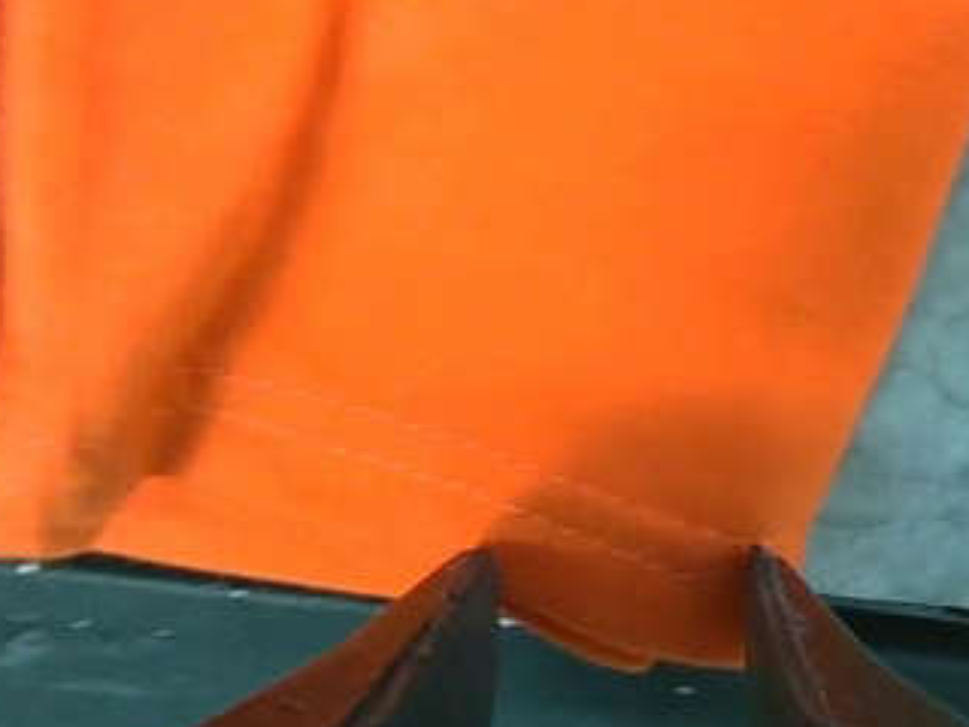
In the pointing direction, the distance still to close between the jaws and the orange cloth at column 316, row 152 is 3.0 cm.
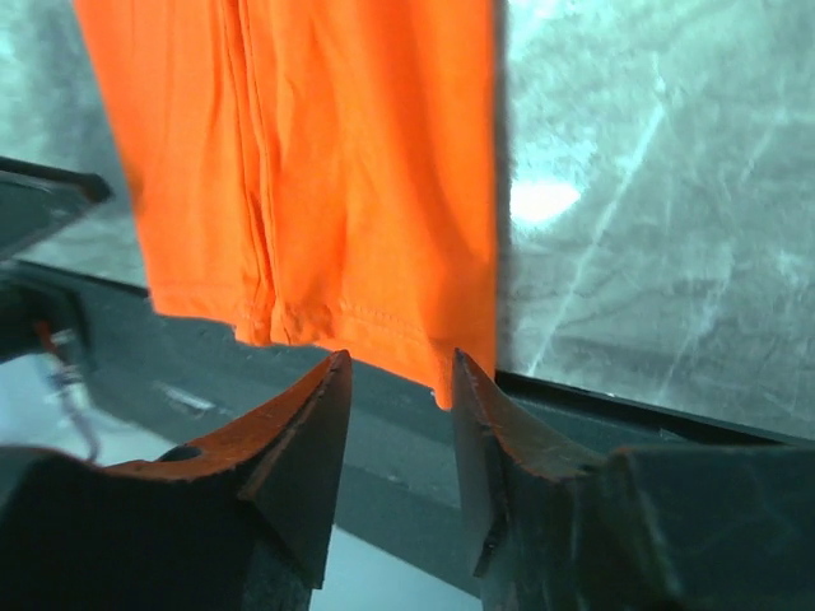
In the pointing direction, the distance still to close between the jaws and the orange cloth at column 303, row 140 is 8.0 cm.
